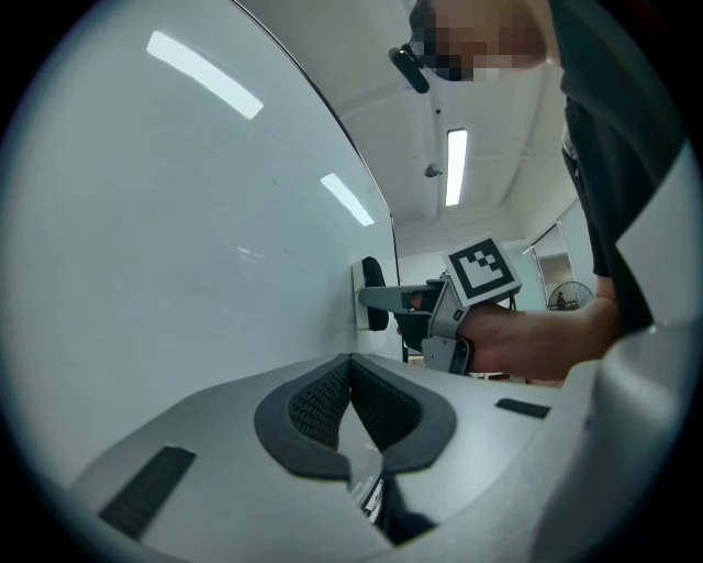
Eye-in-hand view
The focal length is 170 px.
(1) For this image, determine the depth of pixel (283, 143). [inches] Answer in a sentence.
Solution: The camera sees pixel (283, 143) at a depth of 6.4 in.
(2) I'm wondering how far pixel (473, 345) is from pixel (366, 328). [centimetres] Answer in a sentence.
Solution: Taking depth into account, pixel (366, 328) and pixel (473, 345) are 13.7 cm apart.
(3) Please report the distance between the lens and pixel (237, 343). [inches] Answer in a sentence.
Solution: The range from the camera to pixel (237, 343) is 3.9 in.
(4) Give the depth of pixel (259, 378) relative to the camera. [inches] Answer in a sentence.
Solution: The range from the camera to pixel (259, 378) is 2.7 in.
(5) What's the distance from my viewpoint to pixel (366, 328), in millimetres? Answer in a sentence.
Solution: Pixel (366, 328) appears at a camera distance of 229 mm.
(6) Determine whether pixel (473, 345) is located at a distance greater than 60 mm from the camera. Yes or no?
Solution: Yes
